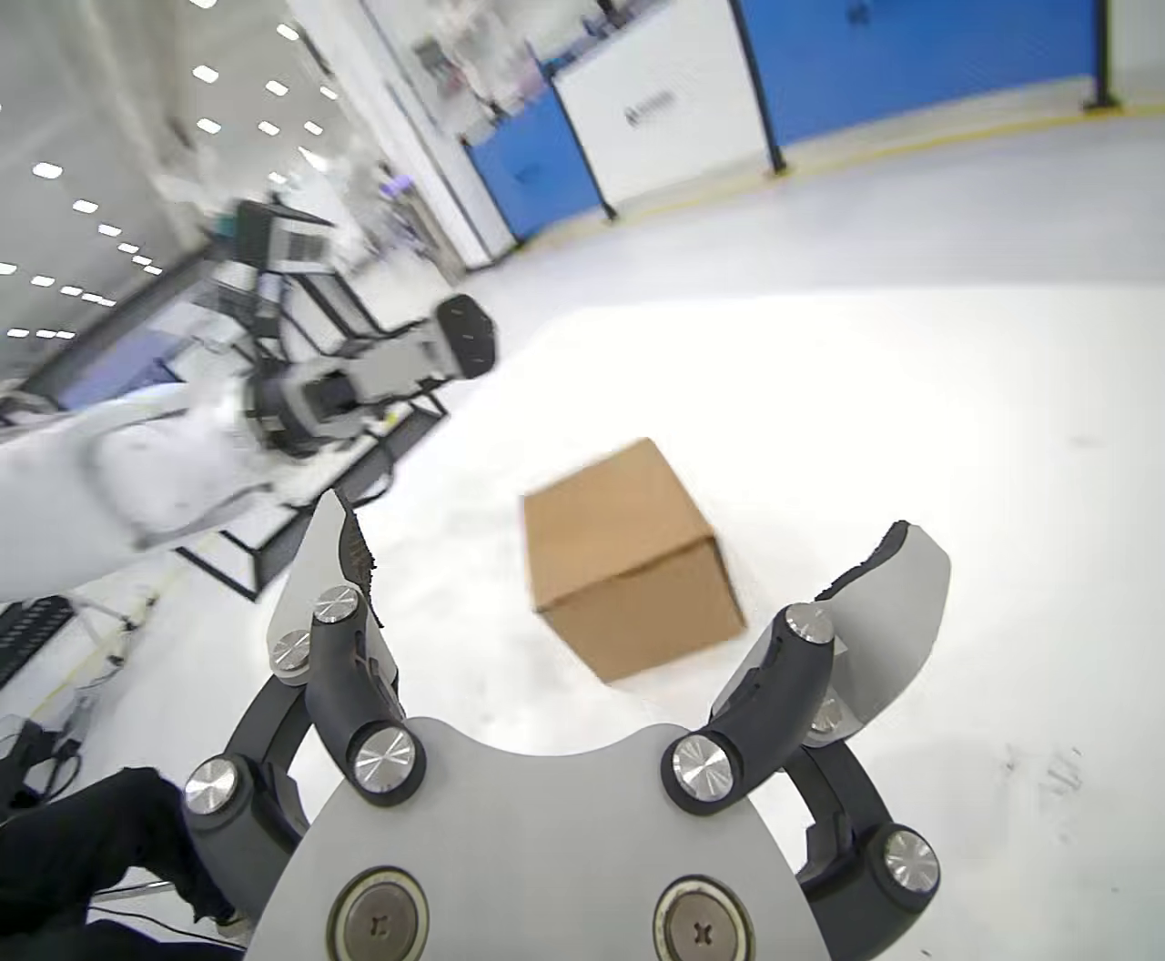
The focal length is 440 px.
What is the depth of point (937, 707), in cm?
15.9
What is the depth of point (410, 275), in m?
4.279
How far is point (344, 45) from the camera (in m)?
2.826
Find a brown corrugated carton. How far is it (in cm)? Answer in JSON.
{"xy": [629, 579], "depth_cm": 18.4}
